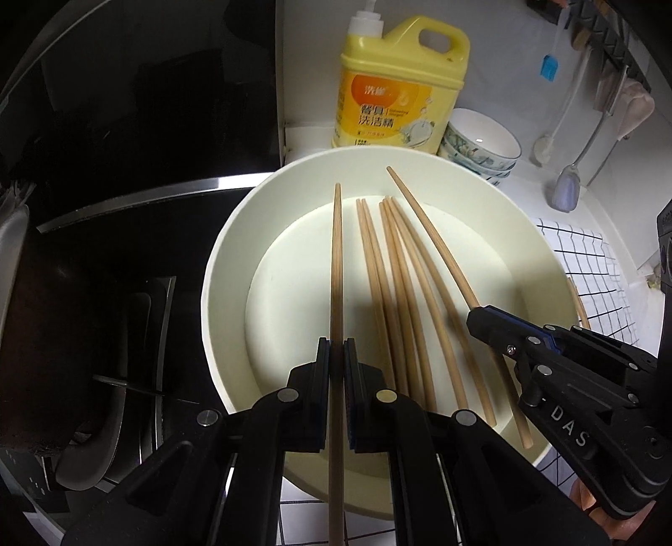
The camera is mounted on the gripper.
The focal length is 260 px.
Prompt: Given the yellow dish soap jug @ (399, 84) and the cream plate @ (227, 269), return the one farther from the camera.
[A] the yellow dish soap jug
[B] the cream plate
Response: A

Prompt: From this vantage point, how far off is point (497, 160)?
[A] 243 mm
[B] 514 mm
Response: A

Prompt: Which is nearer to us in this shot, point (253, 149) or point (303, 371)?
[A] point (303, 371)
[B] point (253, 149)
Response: A

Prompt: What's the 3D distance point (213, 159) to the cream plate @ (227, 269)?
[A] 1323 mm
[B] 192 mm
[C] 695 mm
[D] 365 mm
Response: B

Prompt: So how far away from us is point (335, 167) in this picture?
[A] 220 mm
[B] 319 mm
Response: A

